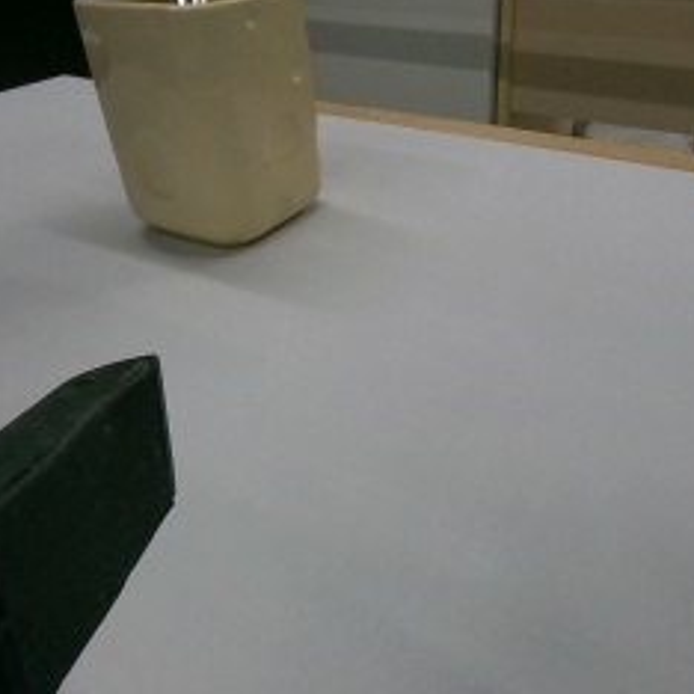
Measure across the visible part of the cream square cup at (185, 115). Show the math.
Physical size ≈ 9.5 cm
Endpoints: (108, 124), (312, 101)
Size in pixels = √((312 − 108)² + (124 − 101)²) = 205 px
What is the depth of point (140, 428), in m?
0.081
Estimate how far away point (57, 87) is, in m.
0.605
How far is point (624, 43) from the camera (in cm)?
132.1
